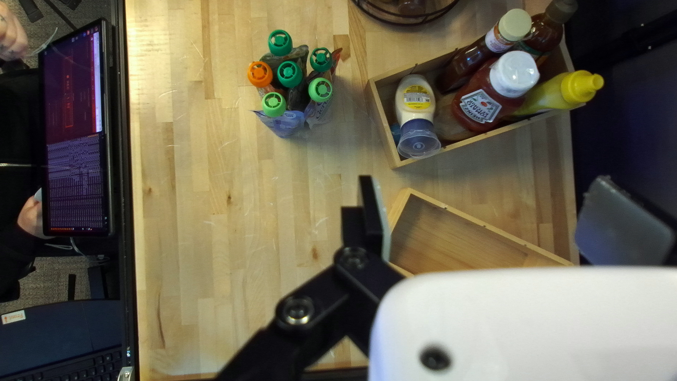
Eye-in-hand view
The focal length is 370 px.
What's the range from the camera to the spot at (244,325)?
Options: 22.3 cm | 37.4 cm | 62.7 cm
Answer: 62.7 cm
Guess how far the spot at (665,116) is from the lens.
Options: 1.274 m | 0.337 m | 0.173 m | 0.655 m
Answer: 0.655 m
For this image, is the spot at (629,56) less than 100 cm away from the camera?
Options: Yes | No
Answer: Yes
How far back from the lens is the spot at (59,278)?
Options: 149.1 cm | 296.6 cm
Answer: 149.1 cm
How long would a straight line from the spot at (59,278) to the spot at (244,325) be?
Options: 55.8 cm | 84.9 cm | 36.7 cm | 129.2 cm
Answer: 129.2 cm
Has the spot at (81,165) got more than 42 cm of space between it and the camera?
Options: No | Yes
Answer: Yes
